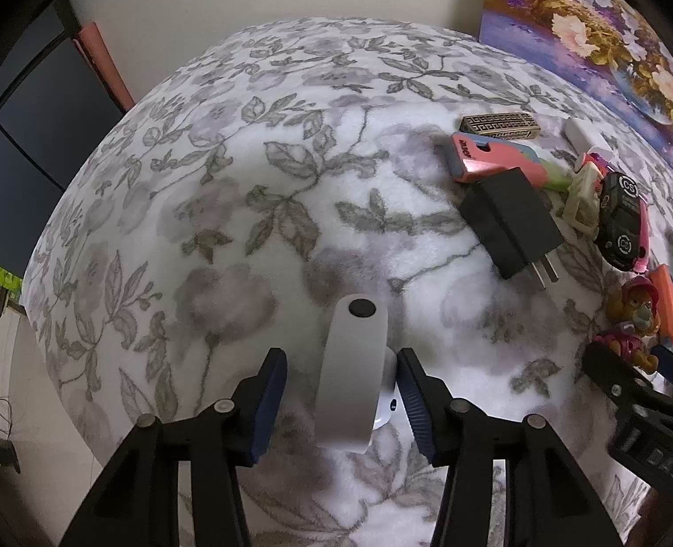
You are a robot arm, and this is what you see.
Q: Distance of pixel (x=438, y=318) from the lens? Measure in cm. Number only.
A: 12.6
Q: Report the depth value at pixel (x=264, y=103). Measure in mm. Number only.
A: 218
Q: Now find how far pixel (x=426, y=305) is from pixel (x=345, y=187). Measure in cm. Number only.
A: 8.6
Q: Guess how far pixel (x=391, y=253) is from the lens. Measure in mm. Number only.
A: 142
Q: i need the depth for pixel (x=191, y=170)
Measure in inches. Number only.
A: 7.6
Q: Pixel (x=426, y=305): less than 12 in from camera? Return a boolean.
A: True
